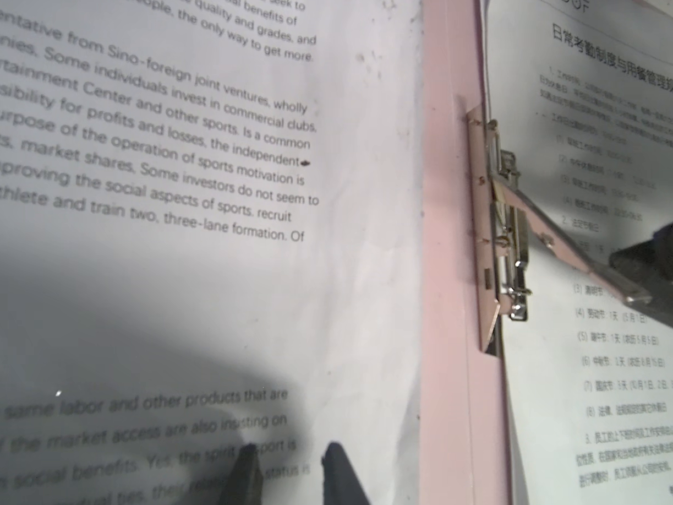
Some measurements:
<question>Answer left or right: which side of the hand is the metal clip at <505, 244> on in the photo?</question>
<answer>right</answer>
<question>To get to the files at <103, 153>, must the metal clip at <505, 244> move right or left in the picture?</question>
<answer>left</answer>
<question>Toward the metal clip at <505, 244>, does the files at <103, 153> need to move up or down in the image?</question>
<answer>down</answer>
